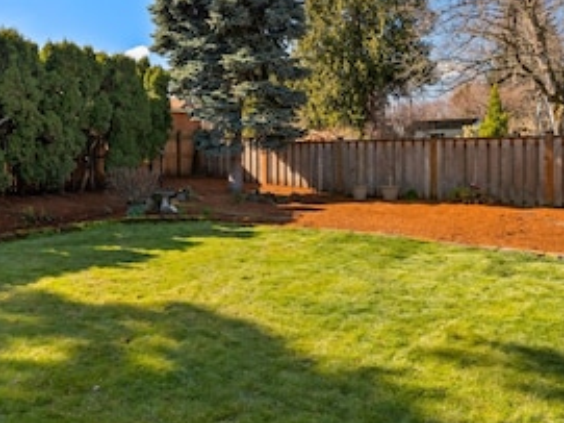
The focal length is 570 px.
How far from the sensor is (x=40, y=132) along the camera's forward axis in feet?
38.1

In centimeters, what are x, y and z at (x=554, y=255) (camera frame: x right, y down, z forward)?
(301, 45, 720)

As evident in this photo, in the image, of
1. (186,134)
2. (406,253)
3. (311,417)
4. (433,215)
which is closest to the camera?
(311,417)

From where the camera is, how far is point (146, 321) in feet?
14.7

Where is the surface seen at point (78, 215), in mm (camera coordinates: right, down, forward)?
(-3754, 70, 10024)

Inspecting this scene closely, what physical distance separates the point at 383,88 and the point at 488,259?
12.7 metres

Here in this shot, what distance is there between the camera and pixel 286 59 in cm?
1273

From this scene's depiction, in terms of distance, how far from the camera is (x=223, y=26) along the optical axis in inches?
485

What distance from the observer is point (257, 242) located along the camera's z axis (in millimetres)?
7702

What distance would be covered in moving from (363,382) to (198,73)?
1036cm

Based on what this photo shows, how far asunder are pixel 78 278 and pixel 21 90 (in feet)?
23.4

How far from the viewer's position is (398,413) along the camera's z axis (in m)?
3.27

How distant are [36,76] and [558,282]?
33.6 ft

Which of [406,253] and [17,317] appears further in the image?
[406,253]

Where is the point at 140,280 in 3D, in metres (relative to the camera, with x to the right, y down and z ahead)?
(-1.44, 0.68, 5.65)

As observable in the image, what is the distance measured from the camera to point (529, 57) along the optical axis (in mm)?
16194

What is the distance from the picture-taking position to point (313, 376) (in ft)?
12.0

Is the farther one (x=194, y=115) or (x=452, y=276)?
(x=194, y=115)

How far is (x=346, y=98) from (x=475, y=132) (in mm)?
7741

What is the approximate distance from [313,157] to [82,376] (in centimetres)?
1153

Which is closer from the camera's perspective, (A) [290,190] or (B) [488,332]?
(B) [488,332]

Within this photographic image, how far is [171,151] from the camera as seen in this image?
56.5ft

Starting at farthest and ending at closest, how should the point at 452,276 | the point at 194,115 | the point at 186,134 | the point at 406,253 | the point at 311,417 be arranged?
the point at 186,134 → the point at 194,115 → the point at 406,253 → the point at 452,276 → the point at 311,417
